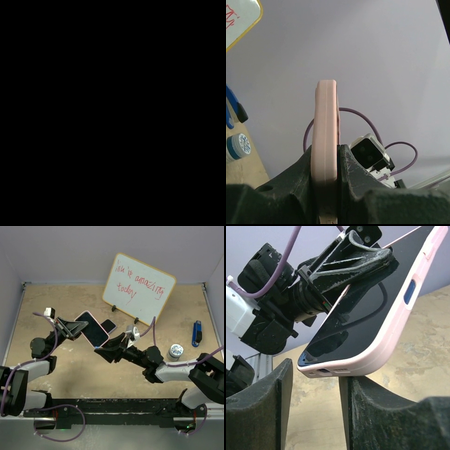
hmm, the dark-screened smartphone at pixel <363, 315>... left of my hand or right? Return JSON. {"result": "right"}
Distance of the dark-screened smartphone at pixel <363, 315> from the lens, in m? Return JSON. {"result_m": 0.117}
